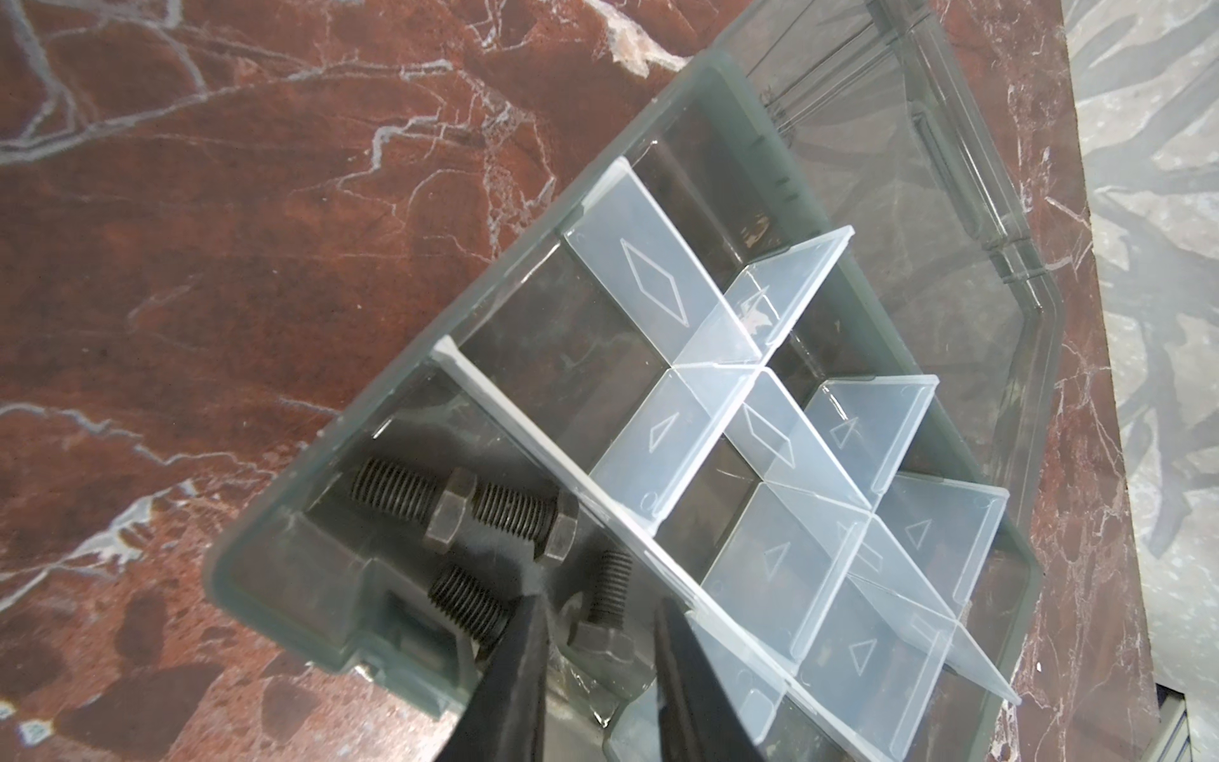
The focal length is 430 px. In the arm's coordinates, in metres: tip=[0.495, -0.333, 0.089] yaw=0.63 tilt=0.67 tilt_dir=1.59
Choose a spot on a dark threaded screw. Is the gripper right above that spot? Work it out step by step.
Dark threaded screw: at (459, 594)
Spot straight below the gripper: (536, 554)
Gap right in the picture ≈ -0.024 m
Gap up in the picture ≈ -0.010 m
Picture right, in the arm's axes = (cos(yaw), sin(yaw)) = (cos(0.63), sin(0.63)) = (0.808, 0.589)
Picture up, in the arm's axes = (-sin(yaw), cos(yaw)) = (-0.589, 0.808)
Move = gap right × picture right + gap up × picture up = -0.024 × (0.808, 0.589) + (-0.010) × (-0.589, 0.808) = (-0.014, -0.022) m
New position = tip + move = (0.495, -0.333) + (-0.014, -0.022) = (0.481, -0.355) m
Length of the move = √((-0.014)² + (-0.022)²) = 0.026 m
Lined up (within 0.02 m)? 0.026 ≥ 0.02, so no
